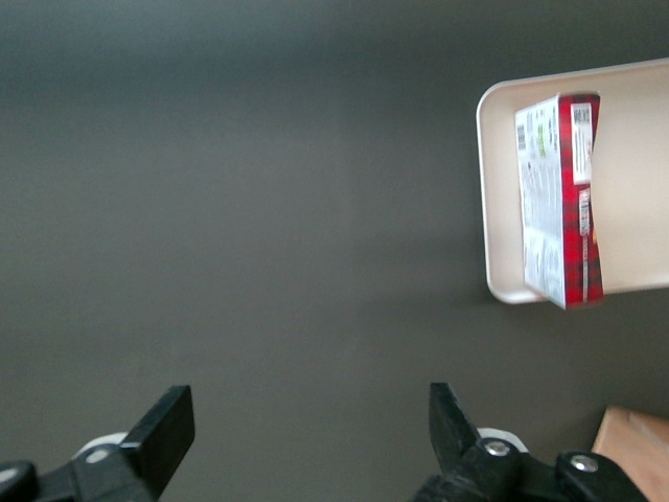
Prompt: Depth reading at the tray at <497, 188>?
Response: 19.6 in

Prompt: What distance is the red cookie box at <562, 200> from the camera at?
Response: 15.6 in

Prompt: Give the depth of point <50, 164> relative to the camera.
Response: 20.3 in

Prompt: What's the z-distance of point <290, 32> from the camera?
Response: 18.7 in

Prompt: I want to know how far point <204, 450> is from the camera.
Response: 23.0 in

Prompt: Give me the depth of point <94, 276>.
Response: 21.3 in

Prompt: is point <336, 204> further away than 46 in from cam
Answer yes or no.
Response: no

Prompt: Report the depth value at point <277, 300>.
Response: 21.2 in

